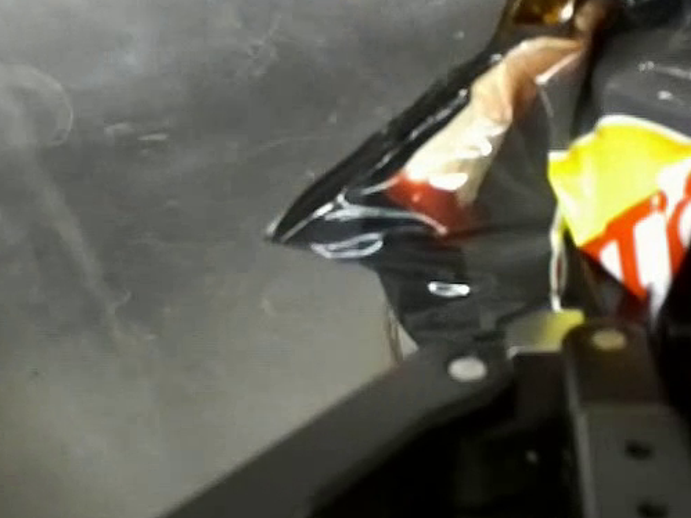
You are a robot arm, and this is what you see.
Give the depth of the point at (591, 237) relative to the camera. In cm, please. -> 14.1
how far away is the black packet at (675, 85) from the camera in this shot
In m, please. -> 0.136
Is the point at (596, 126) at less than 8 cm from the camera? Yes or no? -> no
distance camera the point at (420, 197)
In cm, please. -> 15.7
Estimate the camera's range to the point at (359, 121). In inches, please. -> 10.6
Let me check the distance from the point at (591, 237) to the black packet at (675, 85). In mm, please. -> 24
